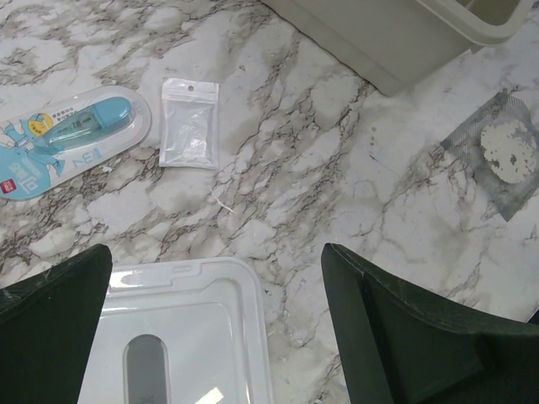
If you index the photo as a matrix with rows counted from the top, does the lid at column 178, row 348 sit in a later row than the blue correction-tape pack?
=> Yes.
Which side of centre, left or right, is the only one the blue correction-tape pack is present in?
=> Left.
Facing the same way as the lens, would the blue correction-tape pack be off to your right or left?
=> Left.
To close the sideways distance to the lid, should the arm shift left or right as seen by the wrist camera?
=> Left.
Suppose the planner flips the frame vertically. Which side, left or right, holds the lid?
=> Left.
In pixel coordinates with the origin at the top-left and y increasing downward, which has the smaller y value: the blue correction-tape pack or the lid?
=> The blue correction-tape pack.
